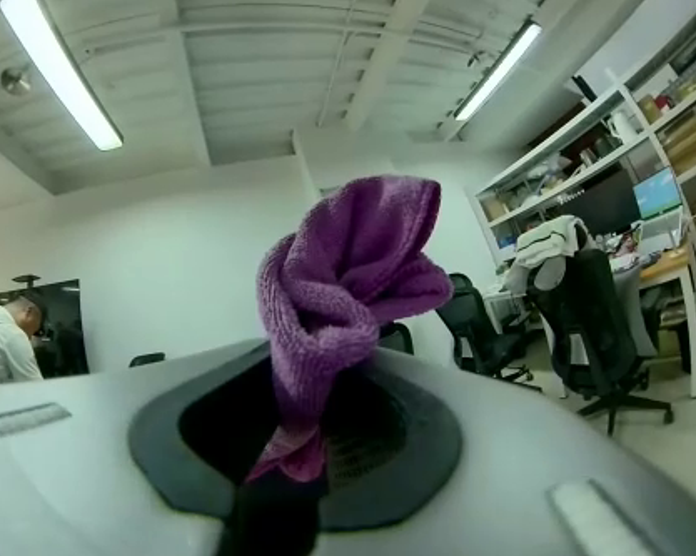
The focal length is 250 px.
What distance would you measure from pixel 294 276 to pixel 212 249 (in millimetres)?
2052

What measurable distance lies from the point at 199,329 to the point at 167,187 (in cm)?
126.5

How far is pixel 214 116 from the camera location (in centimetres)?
152.8

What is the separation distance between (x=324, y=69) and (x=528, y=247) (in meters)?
1.774

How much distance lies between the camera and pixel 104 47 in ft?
1.971

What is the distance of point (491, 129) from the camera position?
100.37 inches

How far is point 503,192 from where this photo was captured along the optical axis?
2619 mm

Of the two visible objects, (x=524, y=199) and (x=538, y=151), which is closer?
(x=538, y=151)

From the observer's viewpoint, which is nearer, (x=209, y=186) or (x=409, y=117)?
(x=209, y=186)

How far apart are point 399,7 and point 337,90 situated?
2.810 feet

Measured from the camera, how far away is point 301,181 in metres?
2.162

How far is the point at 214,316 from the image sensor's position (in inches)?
70.14

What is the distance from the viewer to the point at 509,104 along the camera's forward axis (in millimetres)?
2173

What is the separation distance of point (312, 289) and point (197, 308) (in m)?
2.021

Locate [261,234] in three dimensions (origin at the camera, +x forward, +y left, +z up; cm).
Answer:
(197.7, 71.7, 34.5)

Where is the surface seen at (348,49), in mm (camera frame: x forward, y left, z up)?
(1335, -62, 1608)

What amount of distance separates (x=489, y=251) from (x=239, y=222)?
260.2 cm

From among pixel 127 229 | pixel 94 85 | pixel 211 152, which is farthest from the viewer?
pixel 211 152

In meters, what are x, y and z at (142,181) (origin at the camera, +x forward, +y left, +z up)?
(1.676, 1.834, 0.790)

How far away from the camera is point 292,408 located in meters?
0.092

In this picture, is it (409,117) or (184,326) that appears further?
(409,117)

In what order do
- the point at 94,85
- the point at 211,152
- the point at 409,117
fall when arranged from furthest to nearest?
the point at 409,117
the point at 211,152
the point at 94,85

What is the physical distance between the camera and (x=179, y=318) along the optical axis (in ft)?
5.547
